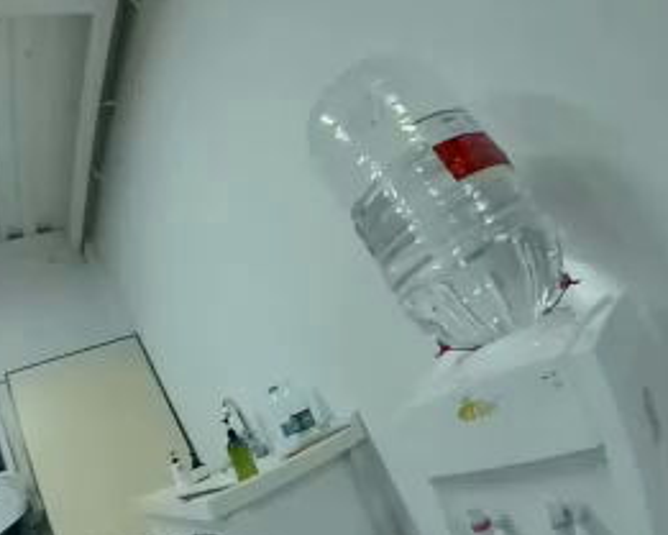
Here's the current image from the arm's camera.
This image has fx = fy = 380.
Q1. What distance separates the dispenser @ (533, 485) from the surface at (108, 311)? Roughly is fine.
A1. 2.34 m

Q2. Report the depth value at the dispenser @ (533, 485). Roughly is fine.
A2. 0.46 m

Q3. What's the distance from my viewpoint to the surface at (126, 3)? Roughly is fine.
A3. 1.47 m

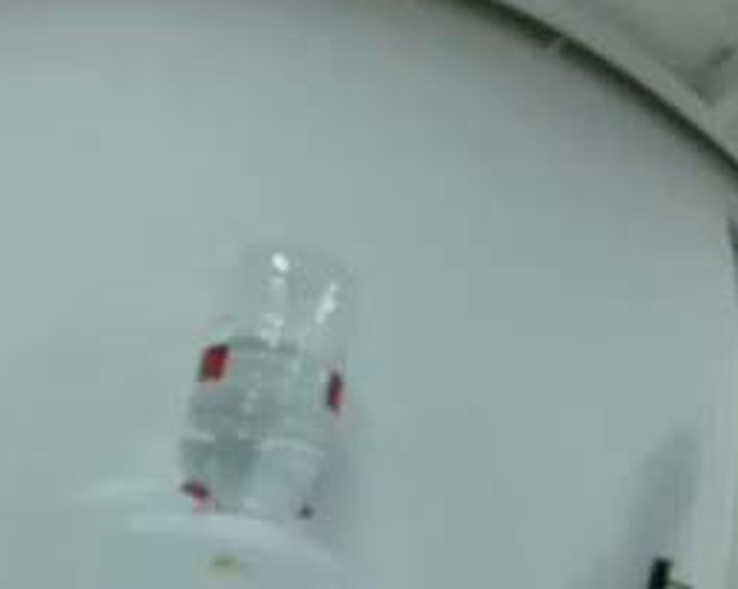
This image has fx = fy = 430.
Q4. What distance separates the dispenser @ (225, 576) from the surface at (458, 179)? Roughly is fine.
A4. 1.12 m

Q5. Report the depth value at the surface at (581, 458). Roughly is fine.
A5. 1.07 m

Q6. What's the distance from my viewpoint to the surface at (440, 245)? Roughly is fine.
A6. 1.14 m

